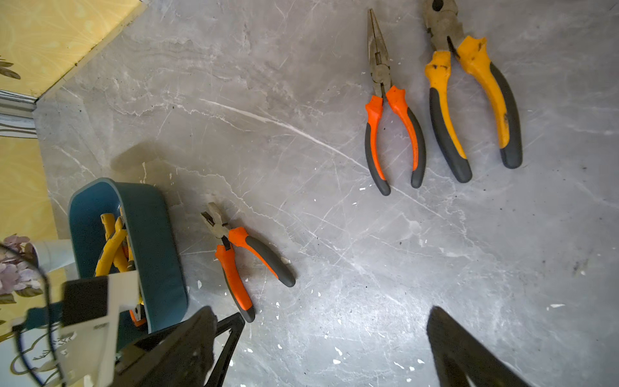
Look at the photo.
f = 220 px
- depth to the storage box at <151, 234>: 32.2 centimetres
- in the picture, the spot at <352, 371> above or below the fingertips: Below
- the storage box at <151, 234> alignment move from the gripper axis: Left: 24.7 centimetres / down: 10.6 centimetres
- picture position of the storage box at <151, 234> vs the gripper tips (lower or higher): Higher
